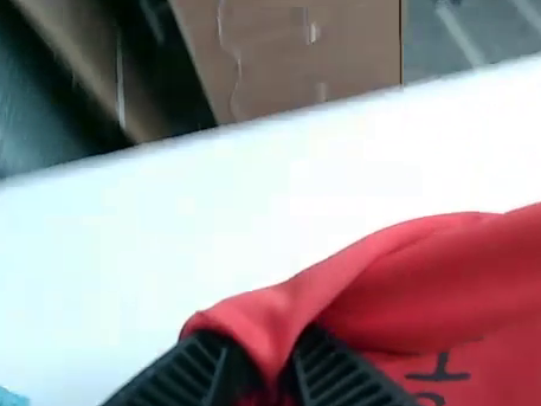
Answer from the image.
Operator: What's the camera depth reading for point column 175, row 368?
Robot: ~10.2 cm
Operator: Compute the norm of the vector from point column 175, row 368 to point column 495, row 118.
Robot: ~42.1 cm
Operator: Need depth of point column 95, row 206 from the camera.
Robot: ~49.0 cm
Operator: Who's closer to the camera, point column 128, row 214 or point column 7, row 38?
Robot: Point column 128, row 214
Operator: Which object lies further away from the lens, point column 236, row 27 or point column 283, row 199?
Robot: Point column 236, row 27
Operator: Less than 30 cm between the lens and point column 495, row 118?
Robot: No
